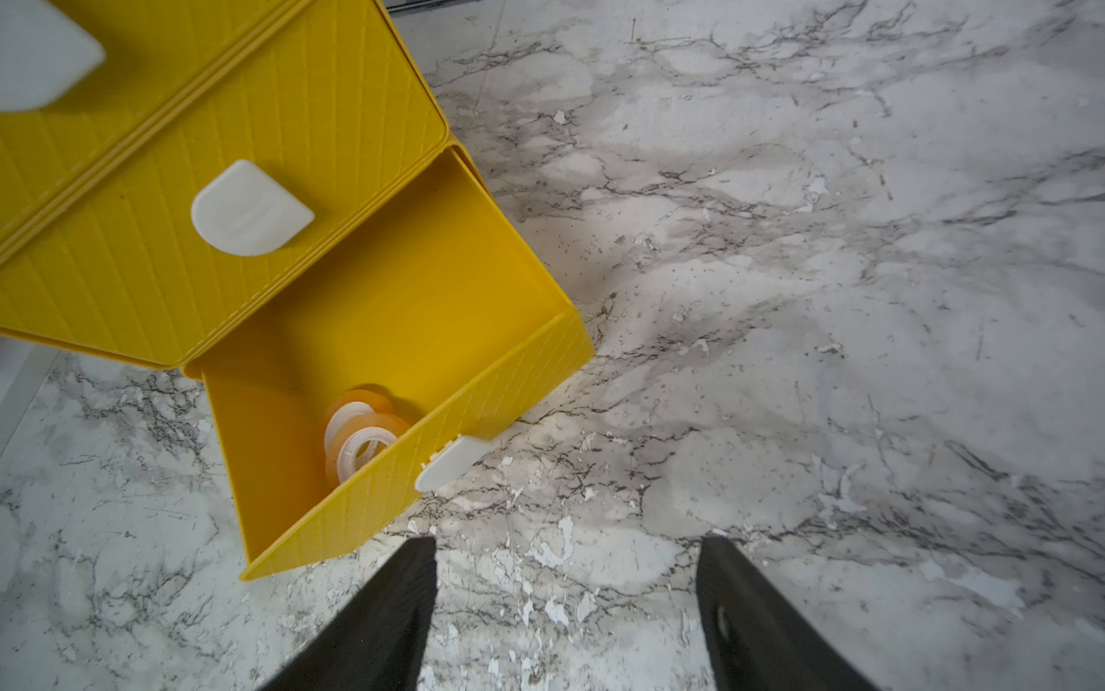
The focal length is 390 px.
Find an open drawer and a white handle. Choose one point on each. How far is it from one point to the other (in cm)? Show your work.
Open drawer: pixel (479, 388), depth ~ 17.0 cm
White handle: pixel (252, 208), depth ~ 16.1 cm
Gap across the image ~ 11.7 cm
Depth gap = 17.0 - 16.1 = 0.9 cm
Straight-line distance = sqrt(gap across the image**2 + depth gap**2) = sqrt(11.7**2 + 0.9**2) = 11.7 cm
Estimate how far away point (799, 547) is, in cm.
17.4
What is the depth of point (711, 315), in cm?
21.6
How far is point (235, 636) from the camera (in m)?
0.230
